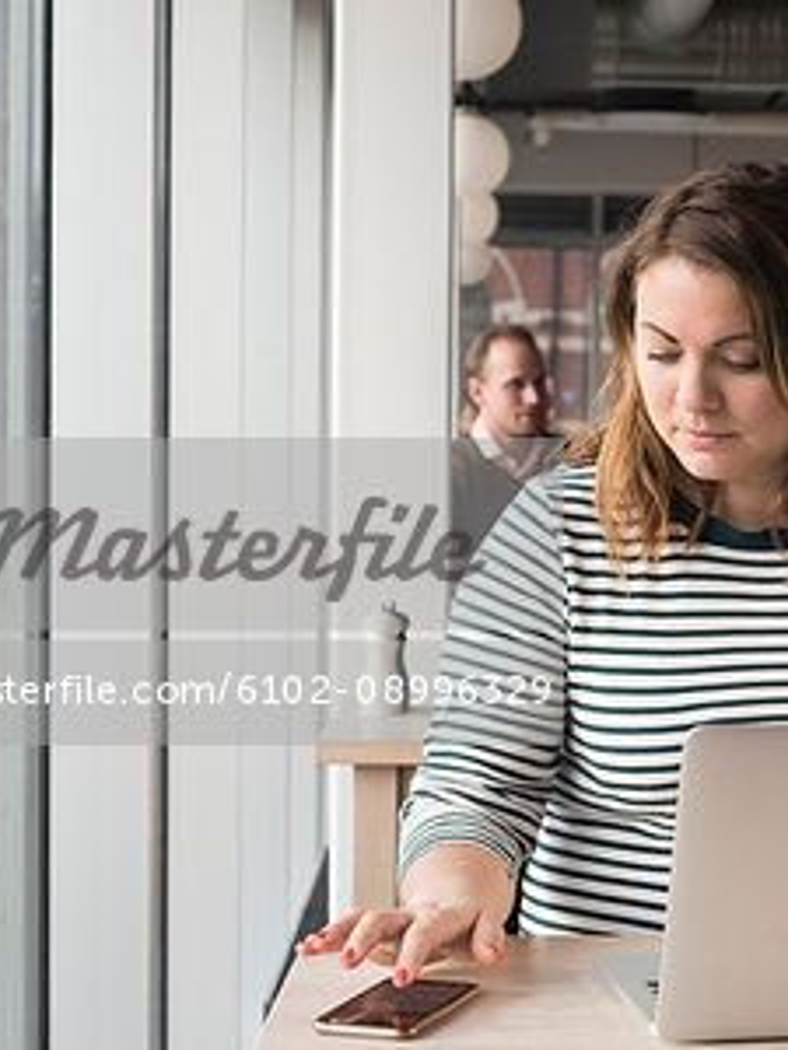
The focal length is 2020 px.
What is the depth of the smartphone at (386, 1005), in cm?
155.4
